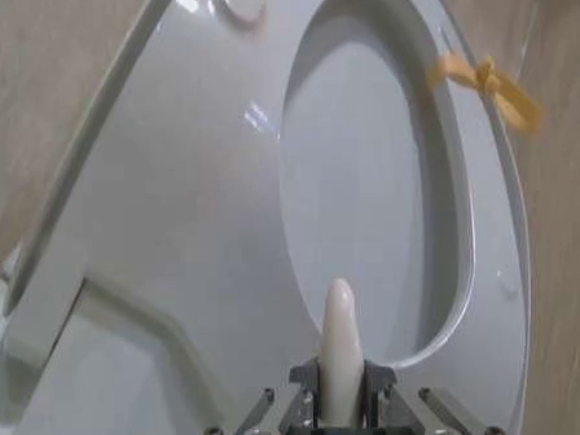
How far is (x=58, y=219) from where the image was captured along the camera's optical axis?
0.23m

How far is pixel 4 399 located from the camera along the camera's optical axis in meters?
0.23

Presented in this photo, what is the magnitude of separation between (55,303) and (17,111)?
0.33 metres

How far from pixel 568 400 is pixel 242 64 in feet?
2.09

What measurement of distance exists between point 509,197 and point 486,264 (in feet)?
0.34

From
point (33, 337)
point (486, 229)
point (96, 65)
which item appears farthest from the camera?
point (96, 65)

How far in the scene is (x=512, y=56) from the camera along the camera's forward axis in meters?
0.98

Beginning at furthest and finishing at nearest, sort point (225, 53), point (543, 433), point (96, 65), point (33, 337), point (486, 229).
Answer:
point (543, 433) > point (96, 65) > point (486, 229) > point (225, 53) > point (33, 337)

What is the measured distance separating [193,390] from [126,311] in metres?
0.06

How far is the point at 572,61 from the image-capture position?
2.913ft

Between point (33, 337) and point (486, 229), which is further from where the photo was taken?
point (486, 229)

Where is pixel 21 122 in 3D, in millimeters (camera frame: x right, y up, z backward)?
(-298, 78, -490)

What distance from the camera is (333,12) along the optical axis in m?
0.40

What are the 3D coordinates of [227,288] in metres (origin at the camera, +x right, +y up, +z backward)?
(-0.040, -0.033, -0.262)

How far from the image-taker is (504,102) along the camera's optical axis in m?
0.49

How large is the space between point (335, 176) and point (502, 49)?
0.80m

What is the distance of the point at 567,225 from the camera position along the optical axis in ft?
2.40

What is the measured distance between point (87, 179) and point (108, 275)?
41mm

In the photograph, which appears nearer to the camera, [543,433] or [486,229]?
[486,229]

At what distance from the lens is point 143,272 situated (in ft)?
0.81

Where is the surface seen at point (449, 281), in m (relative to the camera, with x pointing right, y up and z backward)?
(0.148, -0.045, -0.377)

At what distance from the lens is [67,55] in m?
0.53

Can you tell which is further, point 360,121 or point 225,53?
point 360,121
